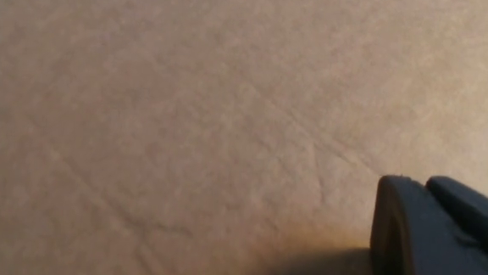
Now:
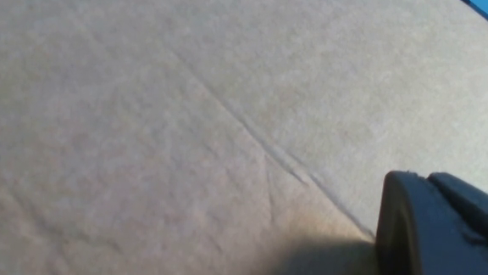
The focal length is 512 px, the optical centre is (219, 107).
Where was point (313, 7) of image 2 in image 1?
[351, 4]
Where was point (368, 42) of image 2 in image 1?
[408, 30]
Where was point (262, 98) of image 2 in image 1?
[307, 93]
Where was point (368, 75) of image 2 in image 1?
[409, 61]
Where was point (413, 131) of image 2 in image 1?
[458, 108]
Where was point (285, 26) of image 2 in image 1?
[324, 26]
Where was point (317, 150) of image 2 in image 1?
[362, 134]
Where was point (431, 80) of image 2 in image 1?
[474, 57]
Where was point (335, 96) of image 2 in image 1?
[377, 83]
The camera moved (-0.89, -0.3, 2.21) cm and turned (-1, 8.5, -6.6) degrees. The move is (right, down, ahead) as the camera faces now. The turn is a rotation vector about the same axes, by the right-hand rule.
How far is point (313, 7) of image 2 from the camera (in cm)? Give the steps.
In image 1: (351, 4)
Lens distortion: small
Corrected for the turn = (351, 4) rotated by (1, -8.5, 6.6) degrees = (284, 9)
Parallax in x = 284 − 313 = -29 px
Pixels from centre = 284 − 219 = 65 px
Depth = (focal length × move right − pixels from centre × move ahead) ÷ parallax = (512 × (-0.89) − 65 × 2.21) ÷ (-29) = (-455.68 − 143.65) ÷ (-29) = -599.33 ÷ (-29) = 20.7 cm
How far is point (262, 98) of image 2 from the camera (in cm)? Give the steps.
In image 1: (307, 93)
Lens distortion: small
Corrected for the turn = (307, 93) rotated by (1, -8.5, 6.6) degrees = (232, 90)
Parallax in x = 232 − 262 = -30 px
Pixels from centre = 232 − 219 = 13 px
Depth = (focal length × move right − pixels from centre × move ahead) ÷ parallax = (512 × (-0.89) − 13 × 2.21) ÷ (-30) = (-455.68 − 28.73) ÷ (-30) = -484.41 ÷ (-30) = 16.1 cm
